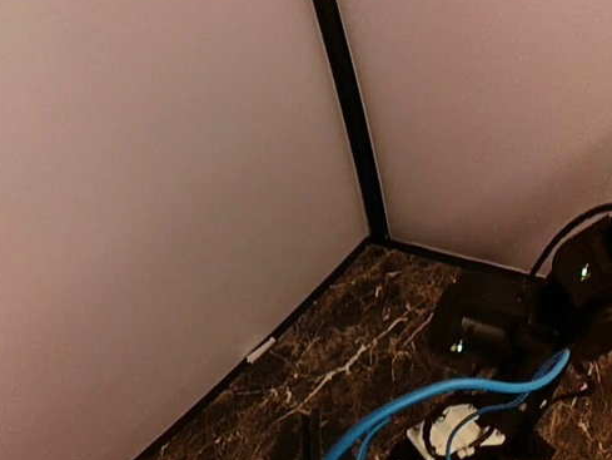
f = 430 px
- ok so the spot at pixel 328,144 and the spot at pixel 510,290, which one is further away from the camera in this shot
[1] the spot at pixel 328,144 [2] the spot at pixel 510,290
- [1]
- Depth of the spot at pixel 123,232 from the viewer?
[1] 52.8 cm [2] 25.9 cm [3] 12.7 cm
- [1]
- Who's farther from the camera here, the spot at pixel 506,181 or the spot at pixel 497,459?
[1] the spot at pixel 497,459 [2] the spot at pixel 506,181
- [2]
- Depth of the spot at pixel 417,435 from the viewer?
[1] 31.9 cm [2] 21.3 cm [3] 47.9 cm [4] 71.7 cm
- [1]
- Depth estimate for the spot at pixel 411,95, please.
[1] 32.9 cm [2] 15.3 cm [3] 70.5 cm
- [3]
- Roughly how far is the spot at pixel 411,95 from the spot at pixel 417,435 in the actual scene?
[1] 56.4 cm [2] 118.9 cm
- [1]
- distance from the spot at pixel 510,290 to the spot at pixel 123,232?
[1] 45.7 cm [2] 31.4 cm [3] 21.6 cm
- [1]
